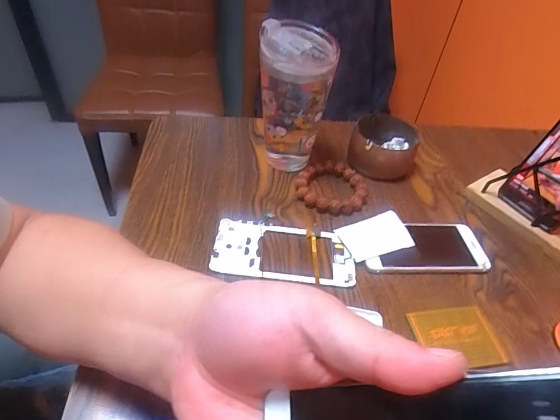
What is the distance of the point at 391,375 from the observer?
132mm

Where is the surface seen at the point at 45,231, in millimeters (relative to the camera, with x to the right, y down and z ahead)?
(-181, 16, 293)

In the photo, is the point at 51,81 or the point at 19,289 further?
the point at 51,81

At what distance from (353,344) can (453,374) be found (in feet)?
0.115

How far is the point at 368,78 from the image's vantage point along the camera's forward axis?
99.3cm

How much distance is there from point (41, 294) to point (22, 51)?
5.863 feet

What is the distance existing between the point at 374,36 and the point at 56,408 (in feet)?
3.175

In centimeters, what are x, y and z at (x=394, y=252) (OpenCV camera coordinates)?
(12.2, 4.5, 40.0)

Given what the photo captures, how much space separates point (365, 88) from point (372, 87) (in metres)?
0.018

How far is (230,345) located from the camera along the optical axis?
0.157m

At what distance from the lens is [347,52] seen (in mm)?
937

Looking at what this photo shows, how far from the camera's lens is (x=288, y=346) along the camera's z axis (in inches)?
5.74

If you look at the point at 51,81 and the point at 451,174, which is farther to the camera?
the point at 51,81

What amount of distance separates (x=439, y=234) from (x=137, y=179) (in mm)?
357

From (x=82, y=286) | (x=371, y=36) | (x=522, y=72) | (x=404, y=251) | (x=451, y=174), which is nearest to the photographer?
(x=82, y=286)

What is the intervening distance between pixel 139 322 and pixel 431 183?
416mm

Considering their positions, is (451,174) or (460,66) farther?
(460,66)

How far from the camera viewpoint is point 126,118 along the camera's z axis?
1.127 metres

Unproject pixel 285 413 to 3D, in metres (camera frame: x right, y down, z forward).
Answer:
(0.002, 0.086, 0.160)

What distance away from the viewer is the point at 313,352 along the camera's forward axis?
5.86 inches

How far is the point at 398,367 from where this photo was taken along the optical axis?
0.132 meters

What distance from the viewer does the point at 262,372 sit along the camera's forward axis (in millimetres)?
150

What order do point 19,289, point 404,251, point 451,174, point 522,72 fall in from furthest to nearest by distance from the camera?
point 522,72 → point 451,174 → point 404,251 → point 19,289
